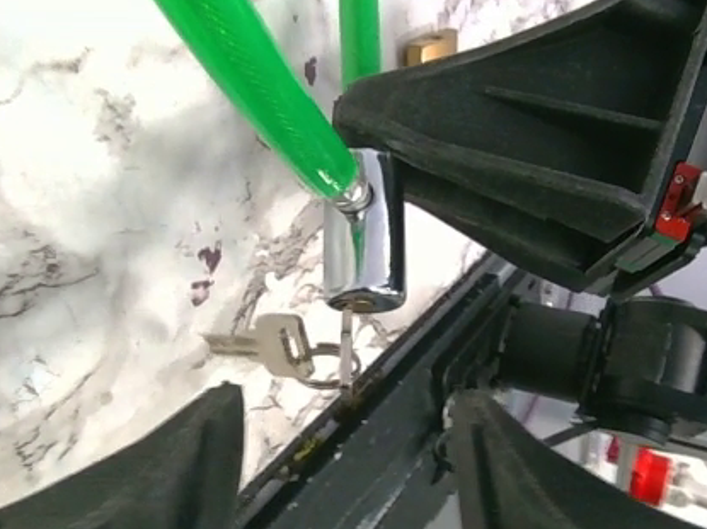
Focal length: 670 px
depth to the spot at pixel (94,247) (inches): 7.0
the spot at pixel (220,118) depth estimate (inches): 8.3
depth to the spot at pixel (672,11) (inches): 6.9
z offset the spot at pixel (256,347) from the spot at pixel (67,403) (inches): 2.1
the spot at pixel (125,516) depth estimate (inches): 3.2
